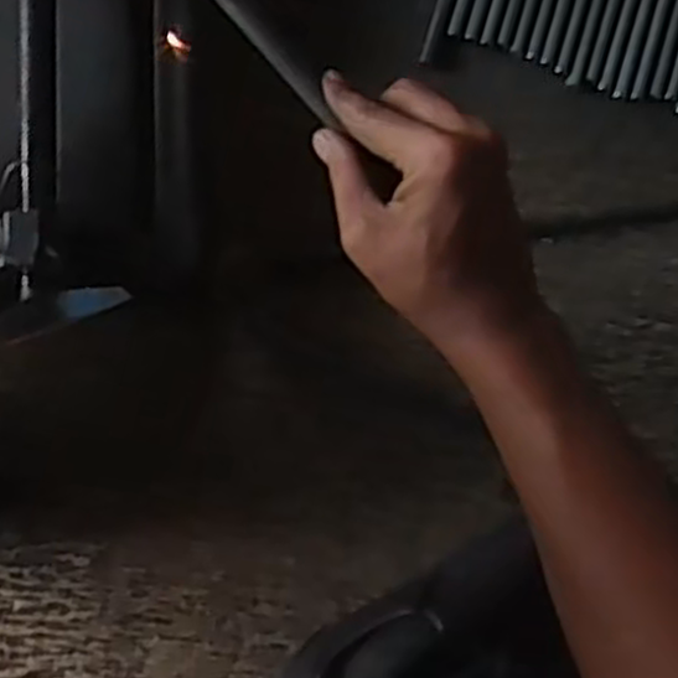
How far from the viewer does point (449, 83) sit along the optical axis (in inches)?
26.95

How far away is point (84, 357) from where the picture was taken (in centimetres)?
65.8

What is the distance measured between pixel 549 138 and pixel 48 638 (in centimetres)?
49.7

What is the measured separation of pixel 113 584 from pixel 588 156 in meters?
0.46

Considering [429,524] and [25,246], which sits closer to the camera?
[25,246]

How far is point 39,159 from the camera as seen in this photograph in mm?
564

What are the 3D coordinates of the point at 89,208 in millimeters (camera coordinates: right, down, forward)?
(-158, -83, 606)

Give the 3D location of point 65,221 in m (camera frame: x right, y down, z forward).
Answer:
(-0.173, -0.075, 0.604)

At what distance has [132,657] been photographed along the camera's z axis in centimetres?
64.5

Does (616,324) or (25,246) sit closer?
(25,246)

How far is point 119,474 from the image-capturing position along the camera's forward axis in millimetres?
658

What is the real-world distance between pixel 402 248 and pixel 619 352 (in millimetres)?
353

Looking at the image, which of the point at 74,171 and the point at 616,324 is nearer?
the point at 74,171

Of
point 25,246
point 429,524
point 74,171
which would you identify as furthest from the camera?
point 429,524

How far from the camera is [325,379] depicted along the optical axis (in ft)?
2.14

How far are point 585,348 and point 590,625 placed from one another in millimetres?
357

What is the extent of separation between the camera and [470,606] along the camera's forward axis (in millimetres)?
576

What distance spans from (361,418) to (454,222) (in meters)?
0.29

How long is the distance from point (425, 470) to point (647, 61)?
34.7 cm

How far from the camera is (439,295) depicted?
0.39 metres

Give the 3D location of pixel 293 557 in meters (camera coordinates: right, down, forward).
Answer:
(-0.032, 0.151, 0.658)

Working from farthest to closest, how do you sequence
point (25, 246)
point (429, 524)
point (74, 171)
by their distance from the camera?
point (429, 524)
point (74, 171)
point (25, 246)

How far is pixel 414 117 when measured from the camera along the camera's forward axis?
39.9 cm
